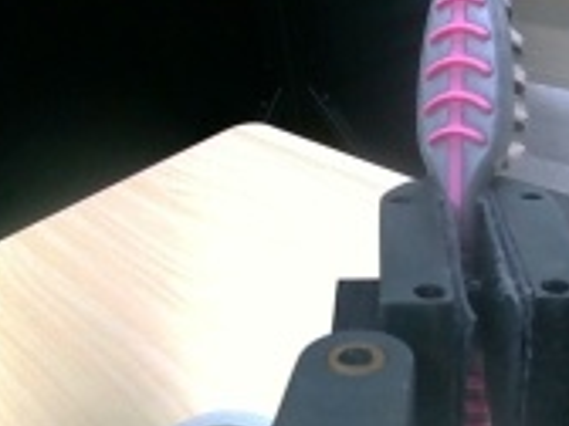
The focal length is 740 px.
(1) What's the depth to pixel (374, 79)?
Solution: approx. 59.3 in
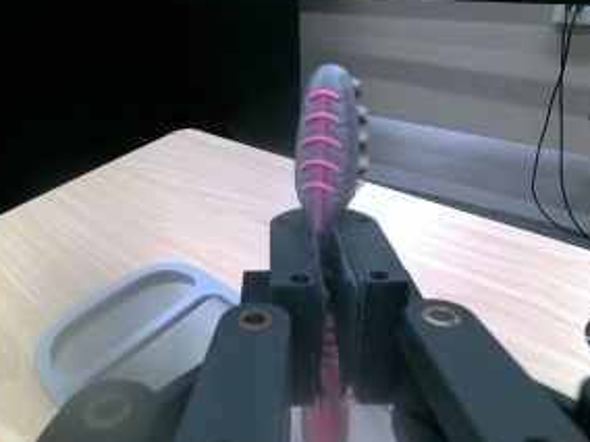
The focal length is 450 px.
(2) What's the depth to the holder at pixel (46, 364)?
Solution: approx. 6.8 in
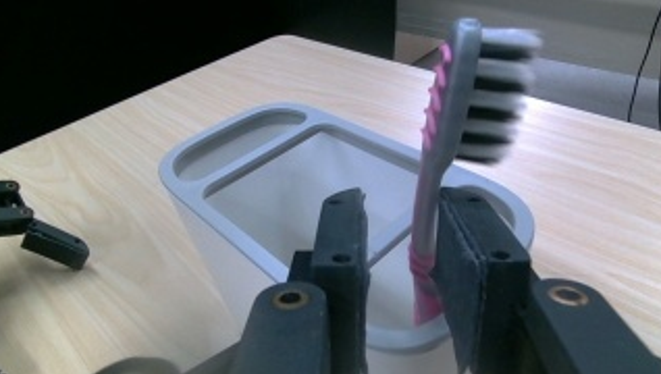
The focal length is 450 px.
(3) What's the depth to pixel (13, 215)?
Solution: approx. 11.9 in
